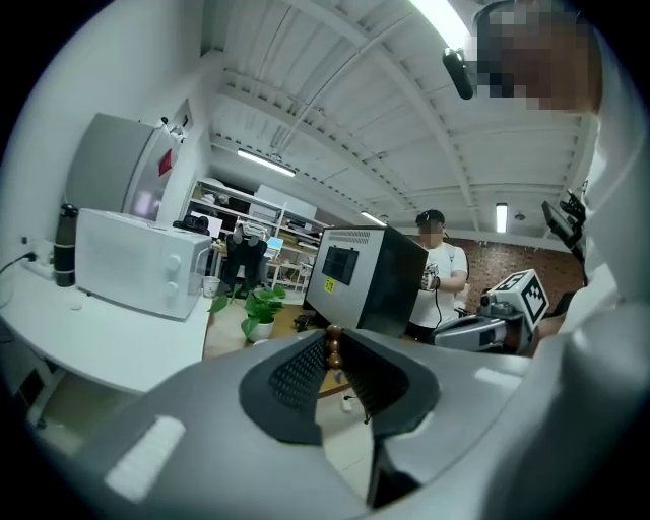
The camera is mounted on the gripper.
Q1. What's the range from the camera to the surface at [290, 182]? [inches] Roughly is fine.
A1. About 145 in

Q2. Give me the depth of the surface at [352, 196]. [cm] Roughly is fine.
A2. About 404 cm

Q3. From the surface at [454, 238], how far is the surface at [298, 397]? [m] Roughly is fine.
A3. About 4.81 m

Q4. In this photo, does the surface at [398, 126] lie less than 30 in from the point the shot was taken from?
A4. No

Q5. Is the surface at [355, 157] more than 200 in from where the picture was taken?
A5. No

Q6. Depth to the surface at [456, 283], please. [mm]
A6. About 653 mm

